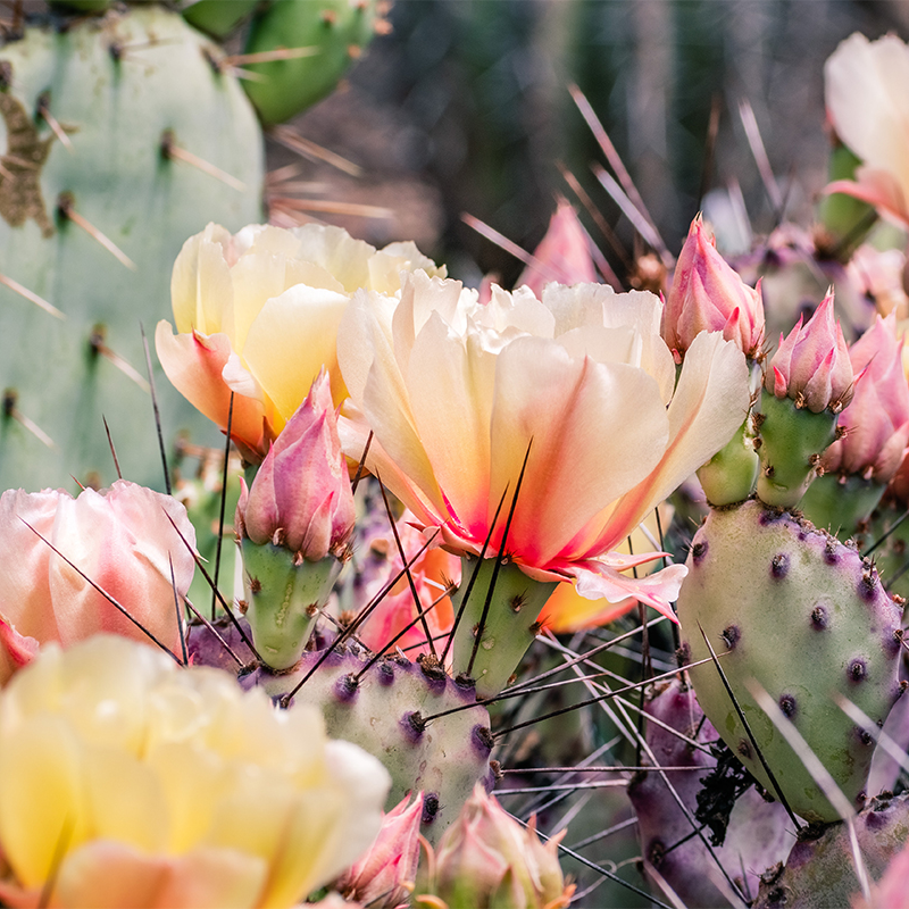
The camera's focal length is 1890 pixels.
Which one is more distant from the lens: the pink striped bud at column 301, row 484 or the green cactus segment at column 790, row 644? the green cactus segment
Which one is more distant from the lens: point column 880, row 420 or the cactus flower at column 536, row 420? point column 880, row 420
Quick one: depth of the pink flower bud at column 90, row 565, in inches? 16.1 inches
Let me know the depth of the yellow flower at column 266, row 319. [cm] 42.4 centimetres
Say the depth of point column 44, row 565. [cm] 41.0 centimetres
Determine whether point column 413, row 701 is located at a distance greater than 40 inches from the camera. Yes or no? no
